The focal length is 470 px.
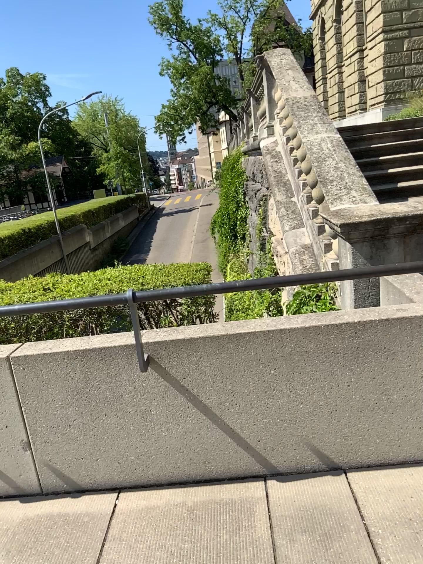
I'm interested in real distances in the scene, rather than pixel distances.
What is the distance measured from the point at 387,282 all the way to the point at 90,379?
5.38 feet

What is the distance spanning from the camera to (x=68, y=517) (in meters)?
2.23

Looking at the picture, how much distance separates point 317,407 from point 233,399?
41cm

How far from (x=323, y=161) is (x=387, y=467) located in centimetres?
236

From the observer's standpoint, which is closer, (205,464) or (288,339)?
(288,339)

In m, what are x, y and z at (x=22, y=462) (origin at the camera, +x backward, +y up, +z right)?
(-2.38, -0.95, -0.96)

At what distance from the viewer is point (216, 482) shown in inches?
92.4

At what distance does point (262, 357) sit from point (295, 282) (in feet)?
1.56

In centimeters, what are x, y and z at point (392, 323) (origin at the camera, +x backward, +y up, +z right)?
(-219, -22, 85)

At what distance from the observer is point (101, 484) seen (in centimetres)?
241

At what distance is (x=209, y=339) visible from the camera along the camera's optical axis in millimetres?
2203

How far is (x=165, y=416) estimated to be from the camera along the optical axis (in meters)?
2.31

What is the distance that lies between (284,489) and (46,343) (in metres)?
1.32

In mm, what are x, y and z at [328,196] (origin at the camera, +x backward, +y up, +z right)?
(-3500, 595, 880)

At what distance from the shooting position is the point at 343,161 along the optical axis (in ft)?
12.2

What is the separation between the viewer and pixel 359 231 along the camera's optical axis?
2.95 metres

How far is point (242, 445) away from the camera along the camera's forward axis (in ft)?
7.69

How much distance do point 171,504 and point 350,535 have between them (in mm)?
813

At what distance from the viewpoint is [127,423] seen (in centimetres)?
232
